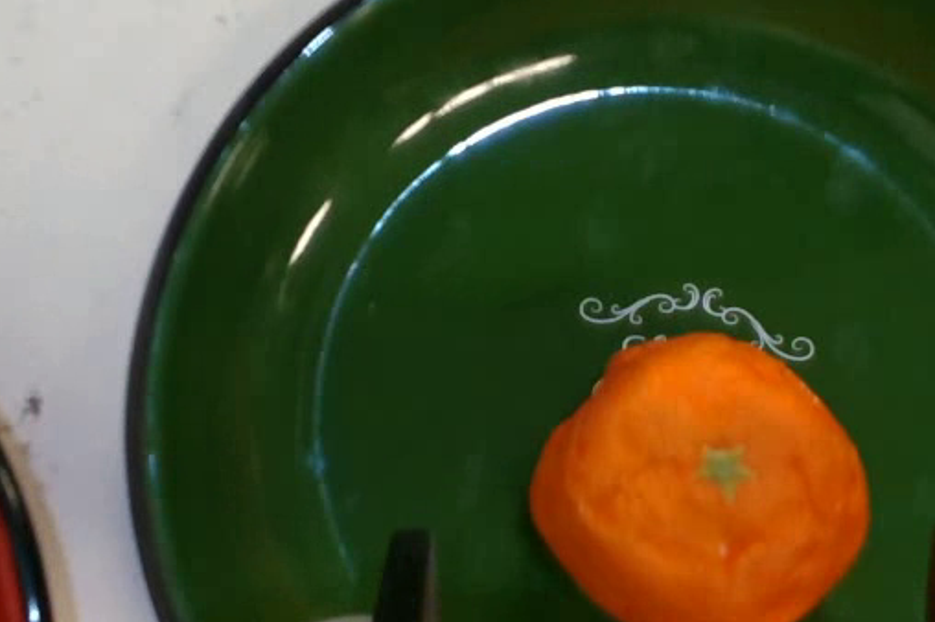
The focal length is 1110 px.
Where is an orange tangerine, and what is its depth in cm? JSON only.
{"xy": [702, 484], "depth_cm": 20.5}
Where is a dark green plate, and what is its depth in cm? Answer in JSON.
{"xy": [435, 199], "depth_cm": 26.4}
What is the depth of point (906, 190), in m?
0.262
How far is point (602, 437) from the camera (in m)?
0.212
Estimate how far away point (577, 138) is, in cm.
26.6
